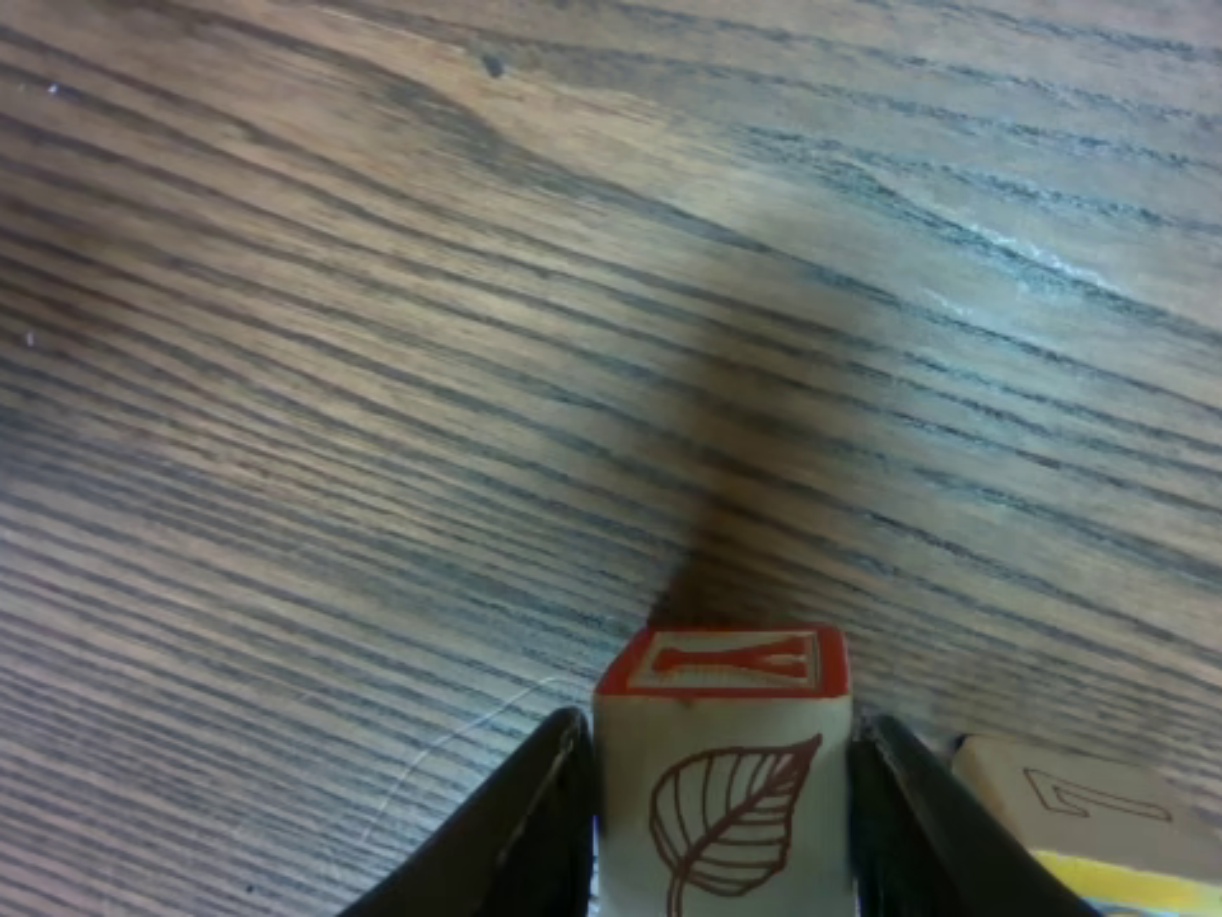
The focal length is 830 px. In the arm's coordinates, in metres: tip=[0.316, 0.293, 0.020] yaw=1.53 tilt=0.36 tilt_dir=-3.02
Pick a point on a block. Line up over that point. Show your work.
Block: pixel (721, 701)
Where the gripper would land: (721, 758)
Gap right in the picture ≈ 0.001 m
Gap up in the picture ≈ 0.009 m
Picture right, in the arm's axes = (cos(yaw), sin(yaw)) = (cos(1.53), sin(1.53)) = (0.041, 0.999)
Picture up, in the arm's axes = (-sin(yaw), cos(yaw)) = (-0.999, 0.041)
Move = gap right * picture right + gap up * picture up = 0.001 * (0.041, 0.999) + 0.009 * (-0.999, 0.041) = (-0.009, 0.001) m
New position = tip + move = (0.316, 0.293) + (-0.009, 0.001) = (0.307, 0.294) m
Length of the move = sqrt((-0.009)^2 + 0.001^2) = 0.009 m
Lined up to begin with (within 0.02 m)? 0.009 < 0.02, so yes
